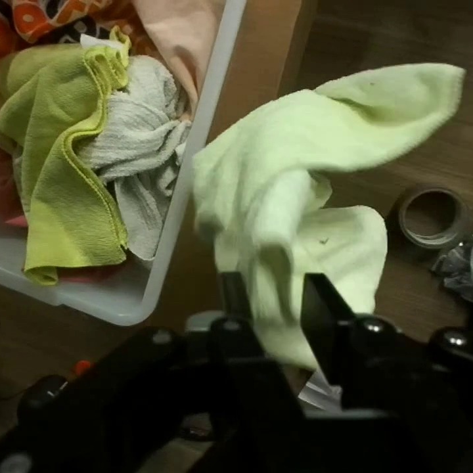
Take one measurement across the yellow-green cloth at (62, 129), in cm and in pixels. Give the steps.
Actual span ≈ 20.5 cm
Edges: (59, 44), (69, 267)
Span in pixels = √((69 − 59)² + (267 − 44)²) = 223 px
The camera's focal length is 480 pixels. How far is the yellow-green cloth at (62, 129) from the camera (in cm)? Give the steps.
Distance = focal length × actual span ÷ span in pixels = 480 × 20.5 ÷ 223 = 44.1 cm
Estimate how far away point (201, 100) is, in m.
0.396
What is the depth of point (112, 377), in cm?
10.5
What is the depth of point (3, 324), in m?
0.956
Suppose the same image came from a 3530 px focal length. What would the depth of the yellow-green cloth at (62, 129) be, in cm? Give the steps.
Distance = focal length × actual span ÷ span in pixels = 3530 × 20.5 ÷ 223 = 324.5 cm
